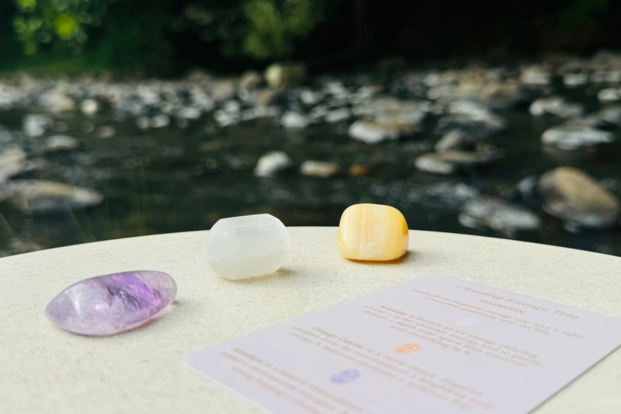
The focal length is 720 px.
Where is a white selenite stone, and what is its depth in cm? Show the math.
Pixel: (248, 245)
Endpoints: (207, 253), (290, 238)
Size in pixels = √((290 - 207)² + (253 - 238)²) = 84 px
Physical size ≈ 2.5 cm
Distance = focal length × physical size / size in pixels = 720 × 2.5 / 84 = 21.4 cm
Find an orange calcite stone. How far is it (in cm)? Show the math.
Pixel: (372, 233)
Endpoints: (338, 231), (408, 234)
Size in pixels = √((408 - 338)² + (234 - 231)²) = 70 px
Physical size ≈ 2.2 cm
Distance = focal length × physical size / size in pixels = 720 × 2.2 / 70 = 22.6 cm
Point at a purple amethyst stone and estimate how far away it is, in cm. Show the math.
Pixel: (112, 301)
Endpoints: (48, 317), (175, 287)
Size in pixels = √((175 - 48)² + (317 - 287)²) = 130 px
Physical size ≈ 3.3 cm
Distance = focal length × physical size / size in pixels = 720 × 3.3 / 130 = 18.3 cm
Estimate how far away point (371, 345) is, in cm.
17.3
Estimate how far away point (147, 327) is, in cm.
18.4
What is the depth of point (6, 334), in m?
0.181
